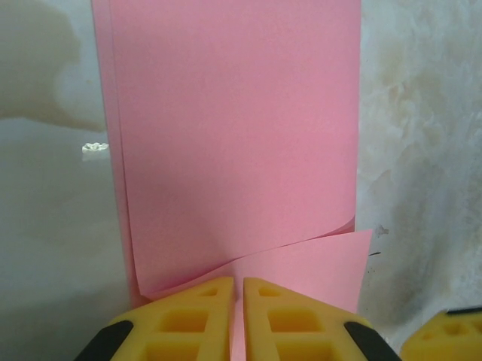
(1) The pink sheet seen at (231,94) is the target. How far do I shift sideways and vertically to align? A rough figure will do.
Solution: Correction is 0 cm left and 6 cm up.
(2) If we only count the gripper's forward direction, how far is the pink sheet from the fingertips? A rough figure will do.
Solution: Approx. 2 cm.
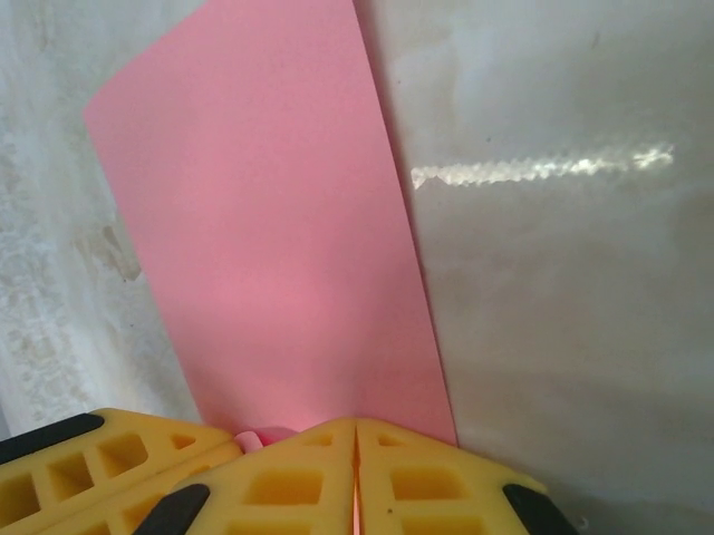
(3) The pink paper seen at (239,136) is the target. How far do I shift sideways and vertically to align? A rough figure will do.
Solution: Correction is 3 cm left and 6 cm up.
(4) If we only count the gripper's forward direction, how far is the pink paper from the fingertips? A rough figure will do.
Solution: Approx. 3 cm.
